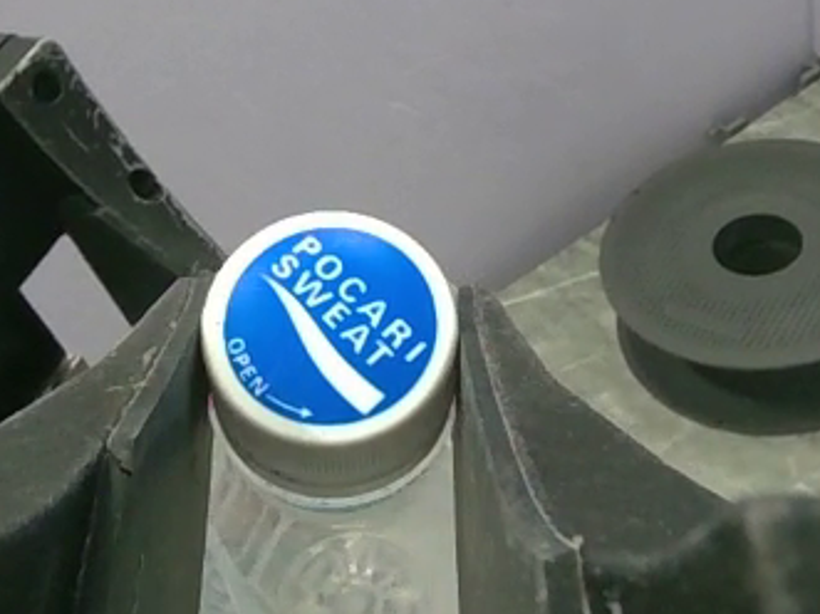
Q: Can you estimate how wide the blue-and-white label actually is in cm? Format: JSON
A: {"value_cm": 2.4}
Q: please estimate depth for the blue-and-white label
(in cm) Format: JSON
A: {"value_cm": 12.1}
